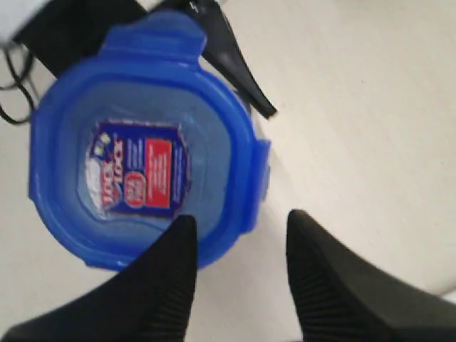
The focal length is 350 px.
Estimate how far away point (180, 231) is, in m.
0.10
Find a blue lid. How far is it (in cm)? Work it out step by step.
Pixel: (143, 140)
Edge pixels: (42, 217), (239, 100)
Size in the image = √((239 - 42)² + (217 - 100)²) = 229 px
Physical size ≈ 7.9 cm
Depth = focal length × physical size / size in the image = 350 × 7.9 / 229 = 12.1 cm
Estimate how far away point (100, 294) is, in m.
0.07
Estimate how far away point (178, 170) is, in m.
0.13
